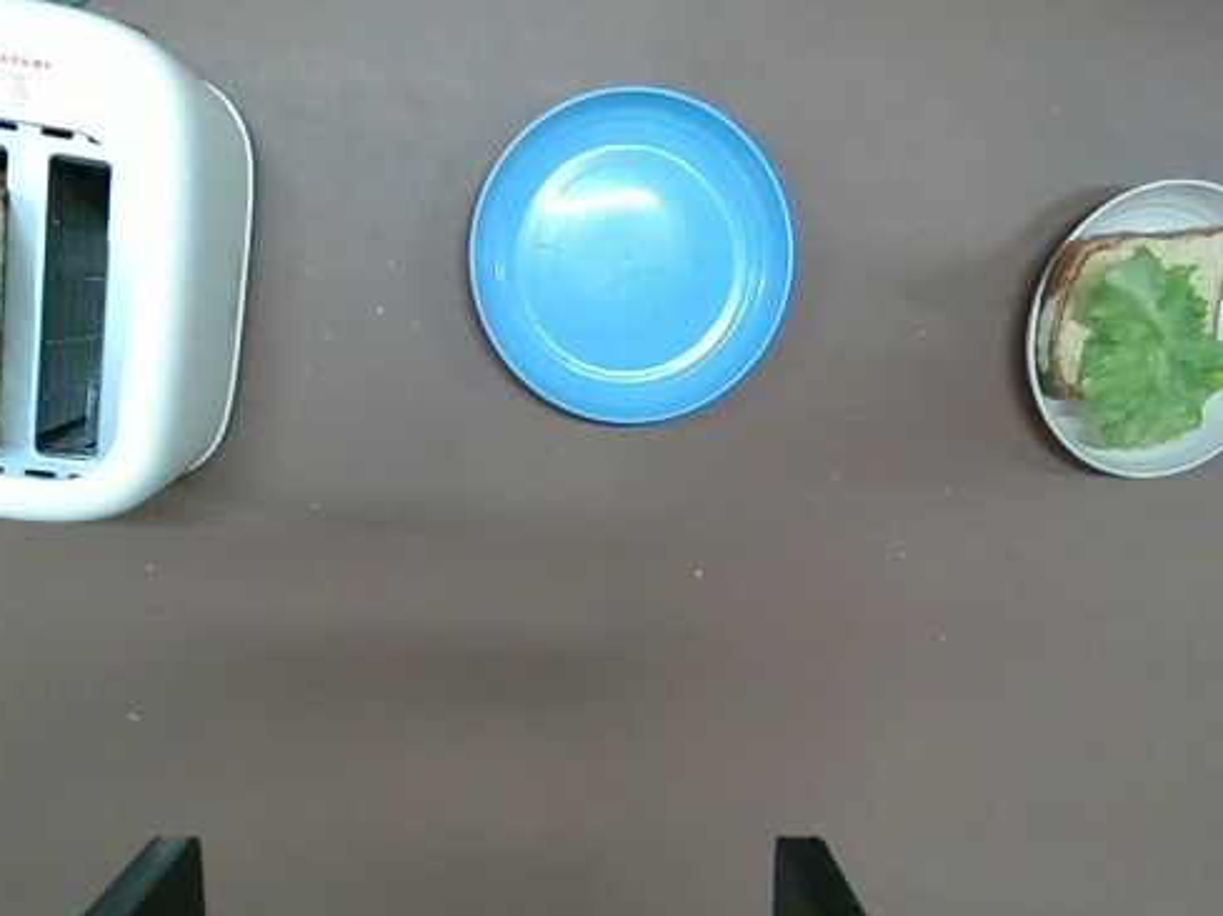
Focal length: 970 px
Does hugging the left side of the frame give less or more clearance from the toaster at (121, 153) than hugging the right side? less
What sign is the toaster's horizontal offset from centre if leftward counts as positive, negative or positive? positive
